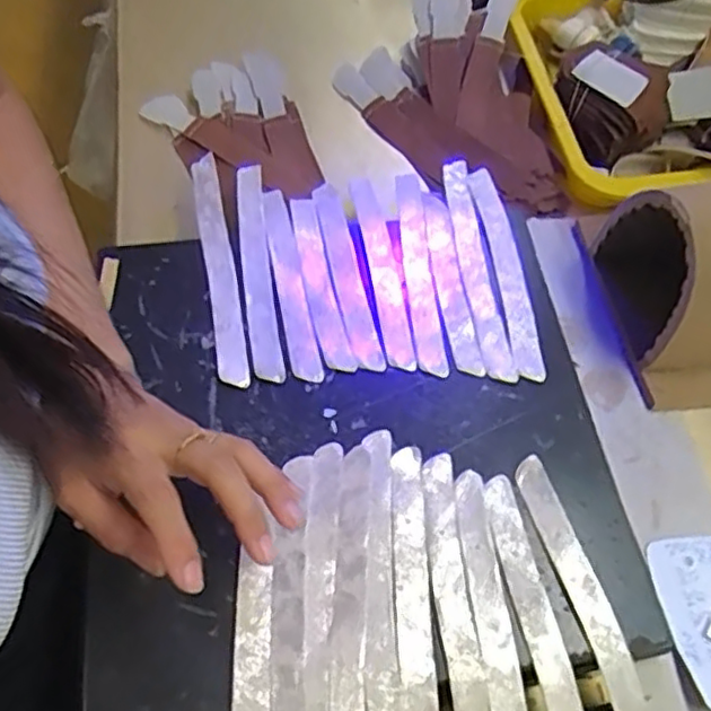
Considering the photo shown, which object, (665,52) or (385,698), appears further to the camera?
(665,52)

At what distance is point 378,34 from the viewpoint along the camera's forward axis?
67.8 cm

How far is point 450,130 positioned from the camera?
1.980ft

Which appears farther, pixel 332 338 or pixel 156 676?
pixel 332 338

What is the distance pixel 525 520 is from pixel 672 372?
0.568 feet

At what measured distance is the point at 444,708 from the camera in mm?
371

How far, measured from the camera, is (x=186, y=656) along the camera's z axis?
1.220 ft

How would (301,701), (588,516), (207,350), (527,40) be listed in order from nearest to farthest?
(301,701)
(588,516)
(207,350)
(527,40)

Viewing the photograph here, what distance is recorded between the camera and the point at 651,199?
1.497 ft

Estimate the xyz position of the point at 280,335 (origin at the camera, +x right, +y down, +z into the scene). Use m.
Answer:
(-0.049, -0.013, 0.469)

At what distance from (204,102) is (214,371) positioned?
290mm

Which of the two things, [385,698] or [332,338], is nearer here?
[385,698]

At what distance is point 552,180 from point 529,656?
368 millimetres

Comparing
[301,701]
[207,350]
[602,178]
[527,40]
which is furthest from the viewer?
[527,40]

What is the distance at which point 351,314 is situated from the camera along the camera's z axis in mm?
477

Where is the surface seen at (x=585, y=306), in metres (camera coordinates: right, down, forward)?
(0.173, -0.037, 0.545)

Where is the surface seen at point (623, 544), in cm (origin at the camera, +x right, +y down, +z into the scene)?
(15.4, 10.8, 41.4)

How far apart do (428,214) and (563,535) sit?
24.7 centimetres

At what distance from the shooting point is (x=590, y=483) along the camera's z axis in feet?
1.397

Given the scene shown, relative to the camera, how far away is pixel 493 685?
369 mm

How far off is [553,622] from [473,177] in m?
0.325

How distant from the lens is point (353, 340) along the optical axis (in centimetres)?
46.7

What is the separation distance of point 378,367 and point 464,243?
0.395ft
